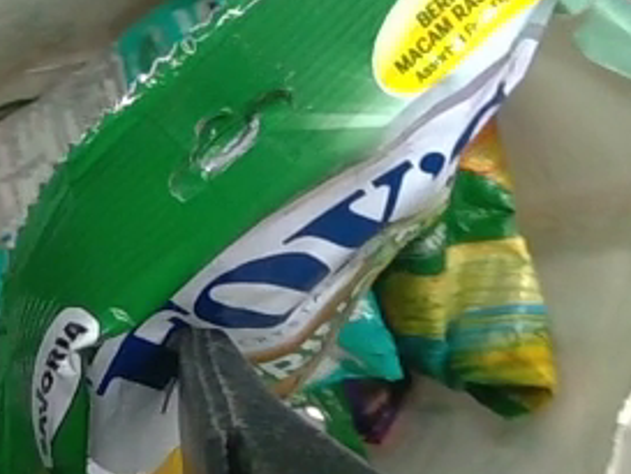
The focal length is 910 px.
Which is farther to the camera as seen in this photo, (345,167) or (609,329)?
(609,329)

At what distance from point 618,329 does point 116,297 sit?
0.163 m

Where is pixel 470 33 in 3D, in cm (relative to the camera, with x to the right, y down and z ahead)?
(2.0, -2.8, 12.8)

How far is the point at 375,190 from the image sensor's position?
13.6cm

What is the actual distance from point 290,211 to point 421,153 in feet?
0.074

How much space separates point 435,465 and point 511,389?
4.3 centimetres

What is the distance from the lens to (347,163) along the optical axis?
0.127 metres

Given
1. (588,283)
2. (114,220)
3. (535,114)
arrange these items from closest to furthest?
(114,220) < (535,114) < (588,283)

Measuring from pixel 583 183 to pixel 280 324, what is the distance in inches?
5.02

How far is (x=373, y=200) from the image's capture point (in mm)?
137

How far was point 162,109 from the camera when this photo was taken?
11.2 centimetres

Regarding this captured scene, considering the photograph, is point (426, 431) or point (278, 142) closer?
point (278, 142)

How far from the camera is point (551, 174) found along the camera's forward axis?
25.3cm

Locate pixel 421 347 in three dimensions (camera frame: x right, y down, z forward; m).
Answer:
(0.028, 0.030, 0.255)

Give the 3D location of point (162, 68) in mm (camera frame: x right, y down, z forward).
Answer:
(-19, -21, 113)

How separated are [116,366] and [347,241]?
39mm

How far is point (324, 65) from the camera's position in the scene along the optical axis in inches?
4.71

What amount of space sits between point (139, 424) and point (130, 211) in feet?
0.121

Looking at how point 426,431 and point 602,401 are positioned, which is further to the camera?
point 426,431

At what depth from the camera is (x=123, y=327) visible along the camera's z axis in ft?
0.401

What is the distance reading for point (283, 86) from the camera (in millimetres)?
118

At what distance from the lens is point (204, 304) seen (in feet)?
0.427

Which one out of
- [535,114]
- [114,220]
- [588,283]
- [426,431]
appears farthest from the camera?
[426,431]
